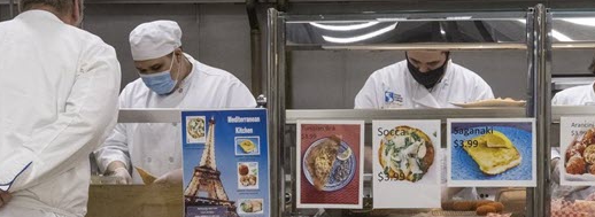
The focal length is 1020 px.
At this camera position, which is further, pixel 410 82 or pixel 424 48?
pixel 410 82

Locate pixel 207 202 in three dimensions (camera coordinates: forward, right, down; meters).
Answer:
(2.88, -0.25, 0.26)

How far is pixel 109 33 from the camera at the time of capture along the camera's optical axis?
18.9 ft

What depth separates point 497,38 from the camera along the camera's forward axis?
2.74 meters

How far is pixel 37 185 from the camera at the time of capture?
2.47 metres

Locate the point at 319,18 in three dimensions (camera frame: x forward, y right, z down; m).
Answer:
(2.79, 0.06, -0.24)

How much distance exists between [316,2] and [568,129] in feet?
9.79

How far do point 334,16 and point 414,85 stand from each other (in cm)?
102

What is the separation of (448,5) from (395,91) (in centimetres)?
198

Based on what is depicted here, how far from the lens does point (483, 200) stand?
2913 millimetres

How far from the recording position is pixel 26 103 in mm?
2484

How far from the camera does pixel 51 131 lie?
96.4 inches

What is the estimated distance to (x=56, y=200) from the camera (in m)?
2.50

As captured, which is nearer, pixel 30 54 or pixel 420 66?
pixel 30 54

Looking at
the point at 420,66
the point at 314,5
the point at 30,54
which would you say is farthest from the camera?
the point at 314,5

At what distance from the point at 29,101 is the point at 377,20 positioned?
2.99 ft

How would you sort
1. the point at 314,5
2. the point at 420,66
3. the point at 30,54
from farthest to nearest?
1. the point at 314,5
2. the point at 420,66
3. the point at 30,54

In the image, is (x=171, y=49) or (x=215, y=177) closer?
(x=215, y=177)

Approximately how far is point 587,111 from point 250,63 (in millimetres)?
3172

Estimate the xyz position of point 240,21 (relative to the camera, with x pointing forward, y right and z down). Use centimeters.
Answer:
(572, -31, -48)

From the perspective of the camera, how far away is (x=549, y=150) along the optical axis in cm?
274

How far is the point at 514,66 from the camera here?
3.68 metres

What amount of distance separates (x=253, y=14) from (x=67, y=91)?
3.15m
